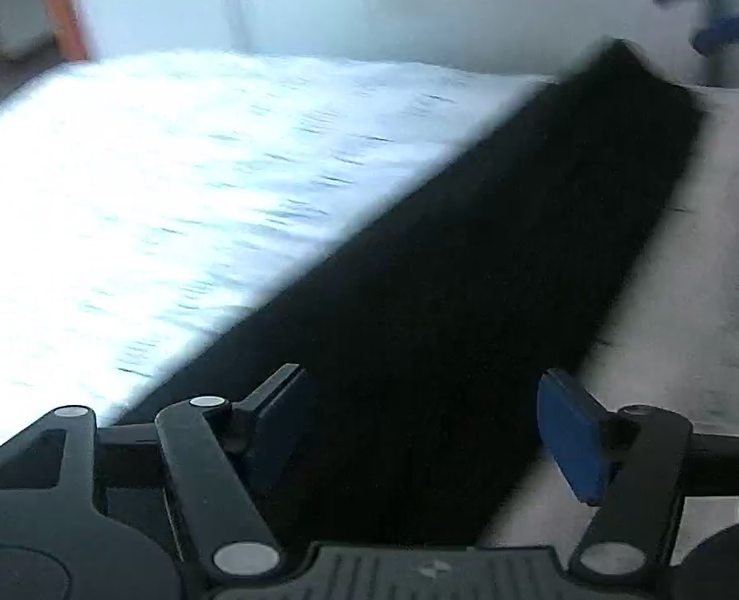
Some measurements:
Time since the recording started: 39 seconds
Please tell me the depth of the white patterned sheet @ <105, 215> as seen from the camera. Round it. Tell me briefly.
The range from the camera to the white patterned sheet @ <105, 215> is 16 inches.
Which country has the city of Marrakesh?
Morocco
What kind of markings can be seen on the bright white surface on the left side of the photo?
It has short, thin dark dashes scattered across it.
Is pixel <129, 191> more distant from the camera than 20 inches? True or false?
false
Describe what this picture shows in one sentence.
An open gripper with blue pads is held over a long black item, which looks like fabric, lying across a pale surface with dark marks.
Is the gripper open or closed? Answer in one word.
Open
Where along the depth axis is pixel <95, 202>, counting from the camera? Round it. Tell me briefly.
The z-distance from the camera to pixel <95, 202> is 17 inches.
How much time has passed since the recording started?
39 seconds have passed since the recording started.
